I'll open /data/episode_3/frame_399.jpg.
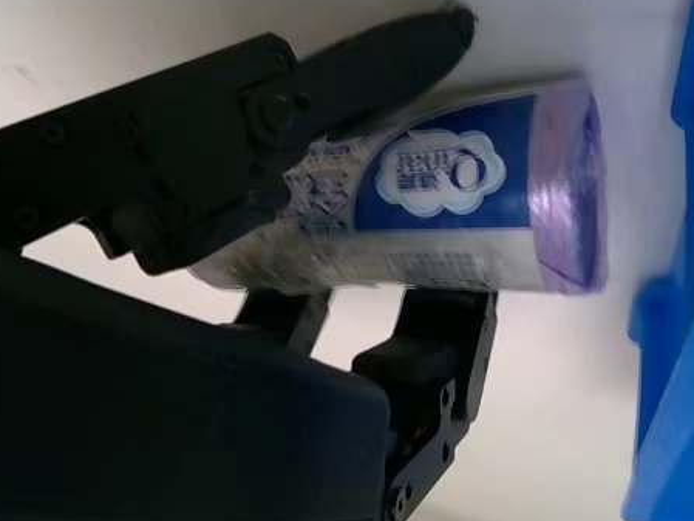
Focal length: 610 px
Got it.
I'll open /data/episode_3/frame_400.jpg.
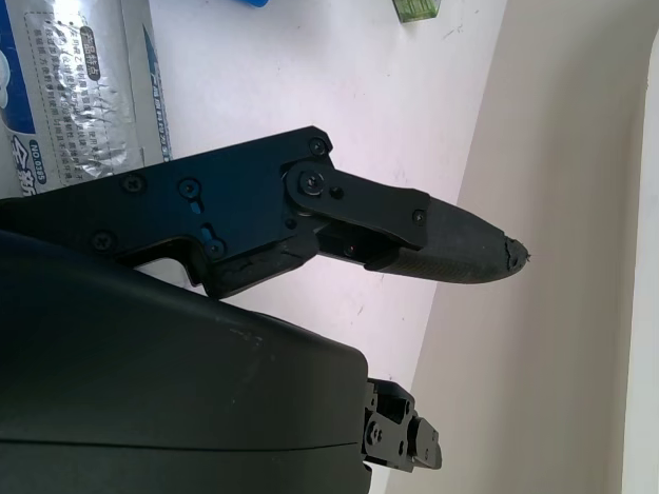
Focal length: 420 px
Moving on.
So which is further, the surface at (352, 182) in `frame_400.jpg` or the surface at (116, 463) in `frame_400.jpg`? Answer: The surface at (352, 182) in `frame_400.jpg`
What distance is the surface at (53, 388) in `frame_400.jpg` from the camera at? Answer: 4.9 cm
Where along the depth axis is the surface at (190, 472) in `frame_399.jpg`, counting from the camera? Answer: 6.6 cm
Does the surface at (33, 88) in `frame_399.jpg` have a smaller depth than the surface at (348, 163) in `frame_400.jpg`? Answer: Yes
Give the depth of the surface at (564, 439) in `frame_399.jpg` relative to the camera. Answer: 29.8 cm
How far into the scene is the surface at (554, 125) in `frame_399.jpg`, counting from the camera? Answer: 11.9 cm
